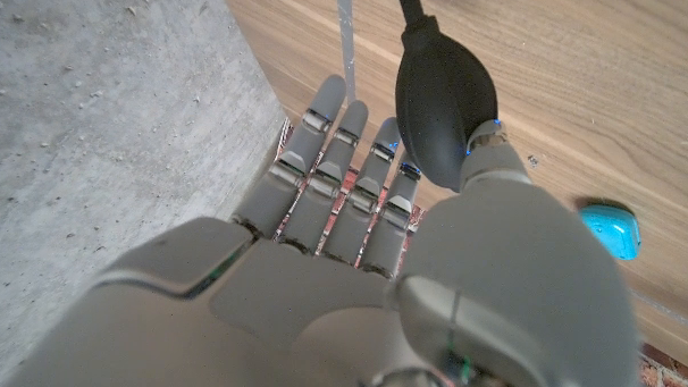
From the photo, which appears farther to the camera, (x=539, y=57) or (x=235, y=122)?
(x=235, y=122)

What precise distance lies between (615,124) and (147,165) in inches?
22.81

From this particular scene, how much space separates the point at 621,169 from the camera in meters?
0.244

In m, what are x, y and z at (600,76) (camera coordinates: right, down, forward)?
(0.193, -0.081, 0.187)

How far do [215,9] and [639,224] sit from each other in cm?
62.5

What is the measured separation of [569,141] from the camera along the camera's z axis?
251mm

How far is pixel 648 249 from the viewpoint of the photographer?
322mm

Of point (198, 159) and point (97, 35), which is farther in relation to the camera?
point (198, 159)

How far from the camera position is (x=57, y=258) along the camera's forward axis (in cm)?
35.5

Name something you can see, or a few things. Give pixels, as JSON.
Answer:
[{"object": "air blower", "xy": [439, 101]}]

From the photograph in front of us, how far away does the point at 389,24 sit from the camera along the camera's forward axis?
0.844 feet

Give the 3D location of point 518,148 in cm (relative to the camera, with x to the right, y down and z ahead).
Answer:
(21.1, -5.0, 30.0)

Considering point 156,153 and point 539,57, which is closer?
point 539,57

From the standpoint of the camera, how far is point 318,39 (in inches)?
13.48

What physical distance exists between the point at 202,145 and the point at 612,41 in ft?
1.822

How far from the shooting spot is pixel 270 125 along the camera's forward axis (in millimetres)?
673

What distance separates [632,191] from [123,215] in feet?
2.219

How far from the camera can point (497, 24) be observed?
19.8cm
